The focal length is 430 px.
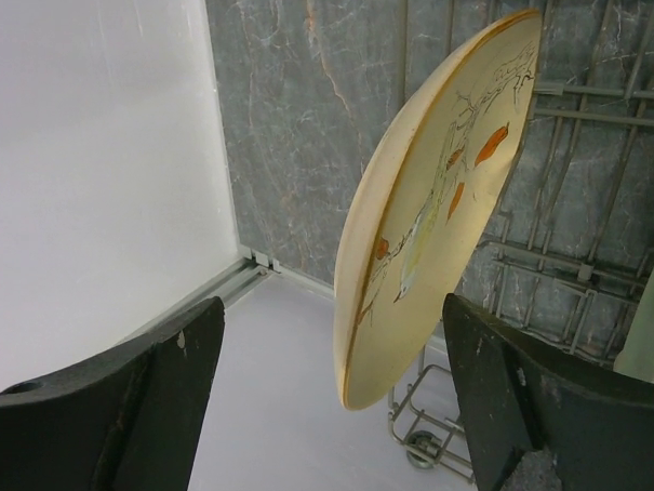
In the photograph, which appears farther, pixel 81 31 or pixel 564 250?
pixel 81 31

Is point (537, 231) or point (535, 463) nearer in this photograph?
point (535, 463)

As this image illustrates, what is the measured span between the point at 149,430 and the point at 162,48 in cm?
38.6

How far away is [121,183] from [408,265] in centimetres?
29.9

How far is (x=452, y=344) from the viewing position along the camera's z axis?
0.435 ft

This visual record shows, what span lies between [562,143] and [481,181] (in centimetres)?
5.4

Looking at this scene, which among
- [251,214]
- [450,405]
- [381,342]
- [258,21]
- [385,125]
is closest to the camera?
[381,342]

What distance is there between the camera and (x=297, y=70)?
13.94 inches

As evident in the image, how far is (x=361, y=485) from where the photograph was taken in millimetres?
358

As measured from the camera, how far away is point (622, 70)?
22.6 centimetres

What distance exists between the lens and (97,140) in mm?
371

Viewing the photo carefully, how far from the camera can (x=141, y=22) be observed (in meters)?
0.366

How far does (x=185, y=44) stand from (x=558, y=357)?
42.2 cm

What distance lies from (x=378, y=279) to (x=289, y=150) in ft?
0.763

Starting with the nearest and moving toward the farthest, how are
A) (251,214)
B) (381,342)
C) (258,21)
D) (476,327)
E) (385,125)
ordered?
(476,327), (381,342), (385,125), (258,21), (251,214)

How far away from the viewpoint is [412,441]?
377 mm

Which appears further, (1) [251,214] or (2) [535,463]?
(1) [251,214]

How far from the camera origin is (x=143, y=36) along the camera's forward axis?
370mm

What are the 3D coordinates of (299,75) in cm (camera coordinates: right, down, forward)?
(-2.2, -14.2, 35.5)

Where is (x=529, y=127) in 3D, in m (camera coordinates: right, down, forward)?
(0.129, -0.076, 0.267)

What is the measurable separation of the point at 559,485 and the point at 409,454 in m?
0.336

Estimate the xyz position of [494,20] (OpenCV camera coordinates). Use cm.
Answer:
(10.1, -13.6, 25.2)

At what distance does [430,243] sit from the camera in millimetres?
257
